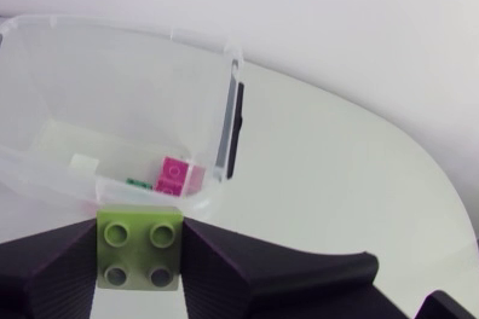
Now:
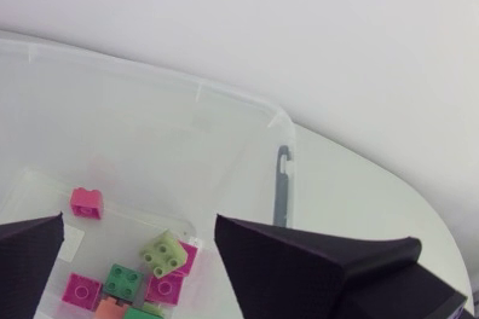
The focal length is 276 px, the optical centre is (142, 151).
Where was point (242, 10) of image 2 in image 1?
out of view
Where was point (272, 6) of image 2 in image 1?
out of view
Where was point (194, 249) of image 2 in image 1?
[189, 166]
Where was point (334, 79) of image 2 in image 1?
[307, 29]
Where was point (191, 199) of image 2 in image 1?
[183, 124]
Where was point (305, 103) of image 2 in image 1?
[285, 53]
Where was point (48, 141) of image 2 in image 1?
[68, 90]
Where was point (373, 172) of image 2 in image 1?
[357, 112]
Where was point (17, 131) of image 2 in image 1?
[43, 86]
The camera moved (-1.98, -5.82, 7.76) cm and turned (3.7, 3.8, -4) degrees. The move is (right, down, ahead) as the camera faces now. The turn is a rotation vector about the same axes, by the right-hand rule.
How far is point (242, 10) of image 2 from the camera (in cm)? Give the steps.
Same point in image 1: out of view, so can't triangulate
Depth by eye ≈ 34.2 cm
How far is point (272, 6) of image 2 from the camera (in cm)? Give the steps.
Same point in image 1: out of view, so can't triangulate
Depth by eye ≈ 31.5 cm
